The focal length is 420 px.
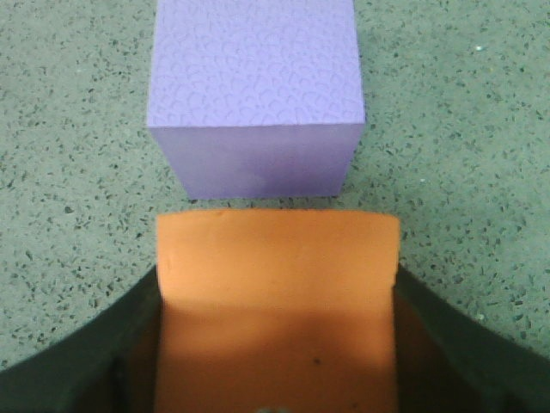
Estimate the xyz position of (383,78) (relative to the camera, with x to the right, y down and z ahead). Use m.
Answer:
(0.049, -0.049, 0.190)

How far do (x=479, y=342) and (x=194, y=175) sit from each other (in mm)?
102

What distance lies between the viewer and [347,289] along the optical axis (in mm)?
94

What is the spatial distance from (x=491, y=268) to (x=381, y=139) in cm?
6.5

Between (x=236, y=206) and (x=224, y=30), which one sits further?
(x=236, y=206)

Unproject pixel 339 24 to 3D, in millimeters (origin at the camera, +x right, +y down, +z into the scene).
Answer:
(19, -49, 126)

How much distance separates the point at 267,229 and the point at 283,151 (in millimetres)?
42

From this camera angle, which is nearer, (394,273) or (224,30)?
(394,273)

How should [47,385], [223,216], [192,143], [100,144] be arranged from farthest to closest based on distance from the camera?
[100,144] → [192,143] → [223,216] → [47,385]

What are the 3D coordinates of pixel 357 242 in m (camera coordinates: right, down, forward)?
(0.019, 0.013, 0.096)

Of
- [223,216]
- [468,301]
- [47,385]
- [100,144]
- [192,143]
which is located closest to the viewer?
[47,385]

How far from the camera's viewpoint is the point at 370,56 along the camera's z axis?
19.5 centimetres

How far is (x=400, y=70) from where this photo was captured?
19.2 centimetres

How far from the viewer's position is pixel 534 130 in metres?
0.180

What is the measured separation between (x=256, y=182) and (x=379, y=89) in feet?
0.249

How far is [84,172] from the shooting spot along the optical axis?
177 millimetres

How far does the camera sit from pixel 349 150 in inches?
5.11

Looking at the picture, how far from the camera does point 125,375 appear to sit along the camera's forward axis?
75 mm

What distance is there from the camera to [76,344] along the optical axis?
0.074 metres

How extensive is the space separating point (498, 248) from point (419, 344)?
3.85 inches

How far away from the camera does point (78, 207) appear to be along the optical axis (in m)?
0.171

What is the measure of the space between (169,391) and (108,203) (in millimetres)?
100
